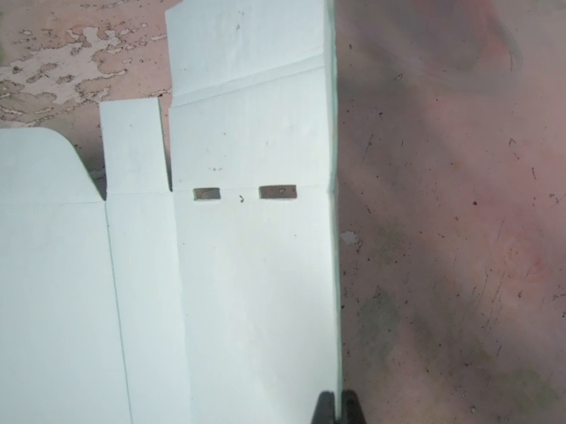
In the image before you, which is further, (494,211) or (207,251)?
(494,211)

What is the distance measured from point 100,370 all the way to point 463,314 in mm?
245

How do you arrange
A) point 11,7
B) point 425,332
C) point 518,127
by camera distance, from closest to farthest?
1. point 425,332
2. point 518,127
3. point 11,7

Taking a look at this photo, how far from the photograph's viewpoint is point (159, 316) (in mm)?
176

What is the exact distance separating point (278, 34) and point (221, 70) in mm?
31

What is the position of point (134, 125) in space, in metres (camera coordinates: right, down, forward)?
(-0.075, -0.041, 0.175)

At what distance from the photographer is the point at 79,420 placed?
0.645ft

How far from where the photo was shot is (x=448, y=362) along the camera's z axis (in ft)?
0.631

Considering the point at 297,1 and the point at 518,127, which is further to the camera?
the point at 518,127

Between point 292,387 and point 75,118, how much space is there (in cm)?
24.5

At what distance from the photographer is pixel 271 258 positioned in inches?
4.78

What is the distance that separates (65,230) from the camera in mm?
201

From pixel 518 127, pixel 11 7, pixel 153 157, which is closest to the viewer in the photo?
pixel 153 157

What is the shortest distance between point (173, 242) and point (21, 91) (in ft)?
0.633

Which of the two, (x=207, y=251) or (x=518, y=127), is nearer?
(x=207, y=251)

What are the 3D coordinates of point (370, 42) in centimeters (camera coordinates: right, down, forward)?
(7.8, -13.6, 25.9)

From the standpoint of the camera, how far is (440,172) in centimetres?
22.7

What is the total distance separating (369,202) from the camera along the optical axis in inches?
8.86

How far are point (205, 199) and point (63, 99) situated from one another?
0.184 metres

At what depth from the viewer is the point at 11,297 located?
0.668 feet

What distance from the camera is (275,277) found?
120 mm

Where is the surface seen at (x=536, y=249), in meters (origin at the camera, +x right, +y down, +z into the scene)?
(0.203, 0.027, 0.206)

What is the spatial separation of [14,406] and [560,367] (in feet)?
1.206
